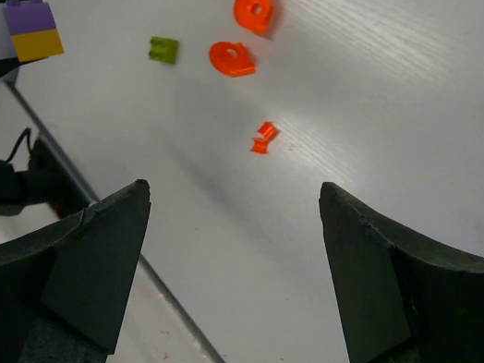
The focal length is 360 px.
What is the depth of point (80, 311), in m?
0.09
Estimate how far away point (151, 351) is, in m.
0.53
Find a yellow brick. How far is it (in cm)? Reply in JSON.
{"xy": [37, 45], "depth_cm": 28.4}
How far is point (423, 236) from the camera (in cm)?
8.8
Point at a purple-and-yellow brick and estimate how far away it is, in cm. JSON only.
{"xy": [29, 19], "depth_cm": 27.5}
